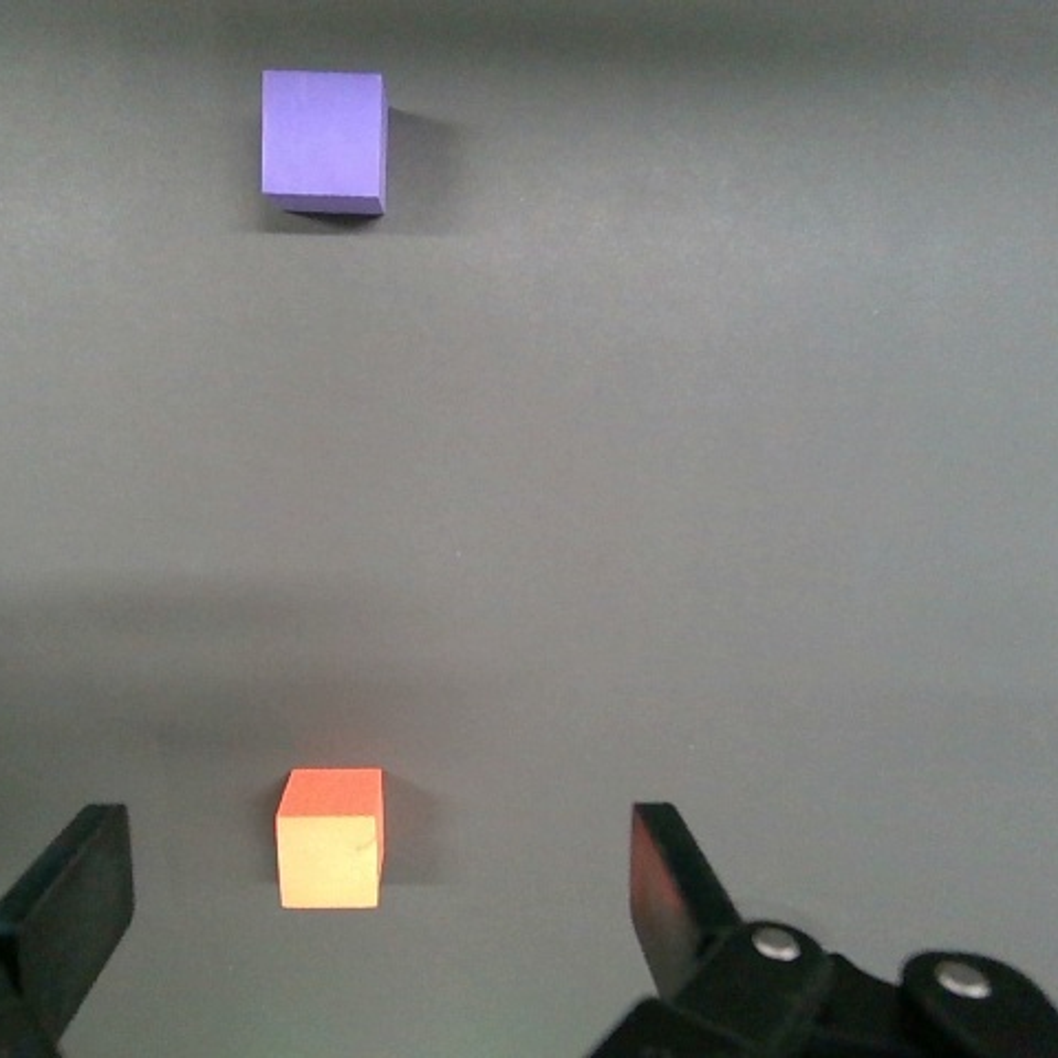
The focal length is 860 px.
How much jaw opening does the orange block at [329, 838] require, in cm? ~6.5 centimeters
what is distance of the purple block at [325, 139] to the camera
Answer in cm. ~43.5 centimeters
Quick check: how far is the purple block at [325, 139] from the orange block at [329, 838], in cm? ~39.5 centimeters
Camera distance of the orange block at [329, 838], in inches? ~20.3 inches
